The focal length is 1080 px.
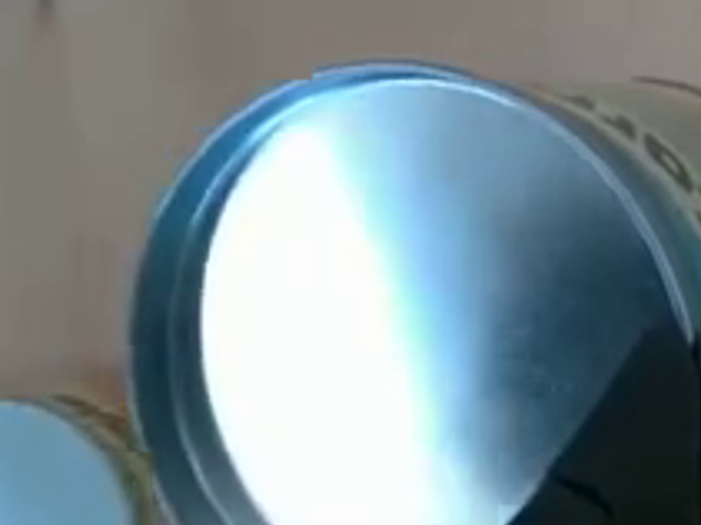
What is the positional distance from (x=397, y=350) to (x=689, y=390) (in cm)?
4.7

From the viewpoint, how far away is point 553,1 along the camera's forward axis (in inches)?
13.29

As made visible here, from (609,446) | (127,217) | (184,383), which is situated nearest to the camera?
(609,446)

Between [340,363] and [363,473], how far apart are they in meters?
0.013

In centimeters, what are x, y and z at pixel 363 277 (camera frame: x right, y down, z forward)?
(0.2, 0.2, 12.7)

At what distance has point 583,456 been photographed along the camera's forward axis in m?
0.074

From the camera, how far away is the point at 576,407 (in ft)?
0.382

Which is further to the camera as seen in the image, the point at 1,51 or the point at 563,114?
the point at 1,51

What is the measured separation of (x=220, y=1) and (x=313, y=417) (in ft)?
0.862

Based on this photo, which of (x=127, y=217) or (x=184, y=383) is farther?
(x=127, y=217)

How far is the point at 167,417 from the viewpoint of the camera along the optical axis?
0.454ft

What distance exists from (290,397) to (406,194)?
29 mm

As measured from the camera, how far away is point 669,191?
11.8cm

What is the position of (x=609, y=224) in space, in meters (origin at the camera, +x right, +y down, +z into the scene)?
(0.028, -0.004, 0.112)

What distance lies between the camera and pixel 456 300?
122 millimetres

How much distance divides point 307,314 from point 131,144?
26.2 centimetres

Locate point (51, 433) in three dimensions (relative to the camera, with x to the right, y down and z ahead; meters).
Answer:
(-0.069, 0.041, 0.282)

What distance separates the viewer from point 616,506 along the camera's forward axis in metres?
0.066

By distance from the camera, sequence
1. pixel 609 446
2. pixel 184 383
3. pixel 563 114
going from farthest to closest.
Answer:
pixel 184 383
pixel 563 114
pixel 609 446

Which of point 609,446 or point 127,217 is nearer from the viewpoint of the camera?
point 609,446

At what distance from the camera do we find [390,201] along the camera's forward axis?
0.124 m

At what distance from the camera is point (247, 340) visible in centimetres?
13.4
